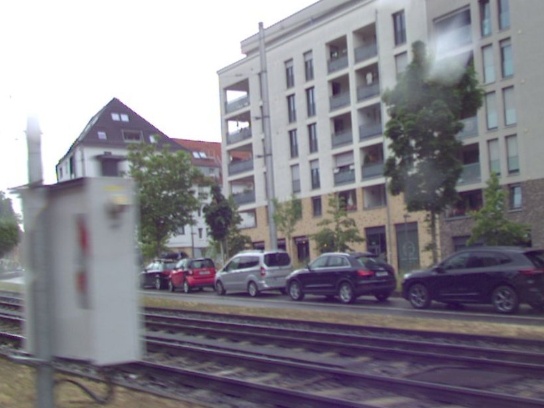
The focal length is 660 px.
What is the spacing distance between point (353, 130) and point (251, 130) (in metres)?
12.7

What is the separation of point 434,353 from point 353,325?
3.00 meters

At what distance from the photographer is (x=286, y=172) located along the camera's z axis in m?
56.2

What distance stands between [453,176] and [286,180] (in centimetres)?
3436

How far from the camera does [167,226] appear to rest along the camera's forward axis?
40.8 meters

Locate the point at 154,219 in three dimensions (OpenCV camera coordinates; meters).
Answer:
(-6.85, 0.95, 39.23)

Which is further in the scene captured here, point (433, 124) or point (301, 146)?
point (301, 146)

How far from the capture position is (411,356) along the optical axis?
885 cm

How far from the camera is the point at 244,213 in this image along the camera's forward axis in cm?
6087

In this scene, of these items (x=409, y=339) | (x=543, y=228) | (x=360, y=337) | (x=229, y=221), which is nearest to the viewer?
(x=409, y=339)

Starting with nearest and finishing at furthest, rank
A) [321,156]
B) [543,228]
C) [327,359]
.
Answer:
[327,359] → [543,228] → [321,156]

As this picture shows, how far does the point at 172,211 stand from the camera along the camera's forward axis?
40842 millimetres

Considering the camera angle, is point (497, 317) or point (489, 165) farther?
point (489, 165)

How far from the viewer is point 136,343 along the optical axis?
38.6 ft

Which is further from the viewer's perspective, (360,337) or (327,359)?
(360,337)

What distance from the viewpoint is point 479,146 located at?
41728mm

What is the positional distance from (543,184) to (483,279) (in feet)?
79.2

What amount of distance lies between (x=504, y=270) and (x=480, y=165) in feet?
86.7

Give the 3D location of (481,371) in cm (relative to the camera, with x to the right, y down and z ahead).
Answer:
(253, 196, 784)

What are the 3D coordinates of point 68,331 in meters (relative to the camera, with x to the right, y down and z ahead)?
(-4.33, 2.64, 14.09)

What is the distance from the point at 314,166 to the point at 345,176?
8.82ft

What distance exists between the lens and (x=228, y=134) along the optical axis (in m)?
64.1

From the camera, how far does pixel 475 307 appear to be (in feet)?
56.1
